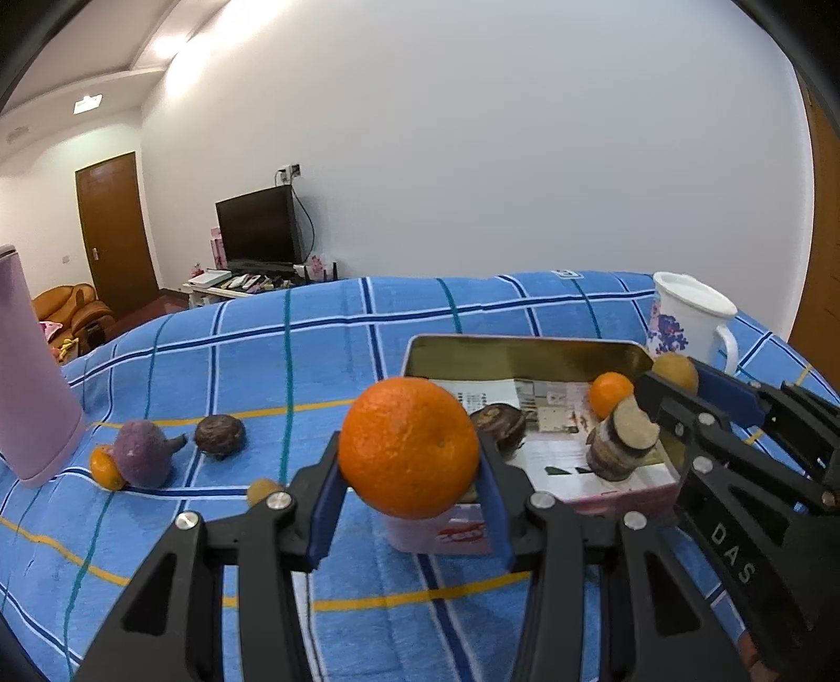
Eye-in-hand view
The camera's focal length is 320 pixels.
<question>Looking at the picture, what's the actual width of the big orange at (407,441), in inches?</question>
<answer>1.7 inches</answer>
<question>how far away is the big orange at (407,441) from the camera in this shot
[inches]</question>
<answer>3.4 inches</answer>
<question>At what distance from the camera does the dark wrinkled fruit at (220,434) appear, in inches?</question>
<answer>7.6 inches</answer>
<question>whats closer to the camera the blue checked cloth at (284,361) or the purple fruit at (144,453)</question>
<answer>the purple fruit</answer>
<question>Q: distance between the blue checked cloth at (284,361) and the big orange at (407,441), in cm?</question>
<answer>21.5 centimeters</answer>
